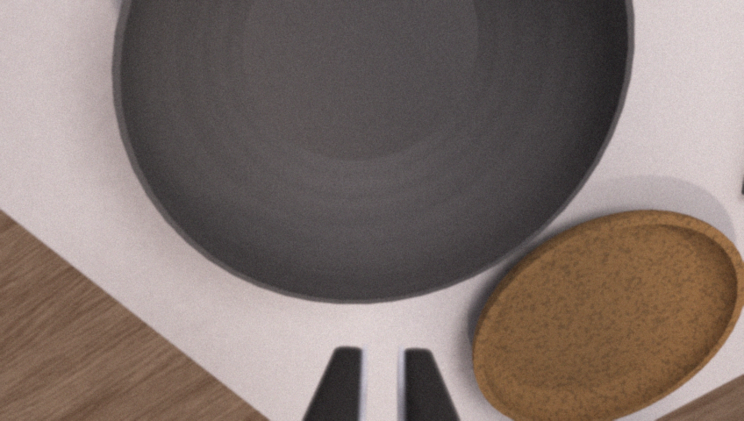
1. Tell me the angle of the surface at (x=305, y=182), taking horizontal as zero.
Approximately 36 deg.
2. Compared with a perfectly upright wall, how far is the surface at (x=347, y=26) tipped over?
Approximately 90 deg.
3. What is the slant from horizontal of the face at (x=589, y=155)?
Approximately 86 deg.
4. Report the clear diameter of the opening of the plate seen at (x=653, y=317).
Approximately 13.4 cm.
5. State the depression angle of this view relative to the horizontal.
Approximately 55 deg.
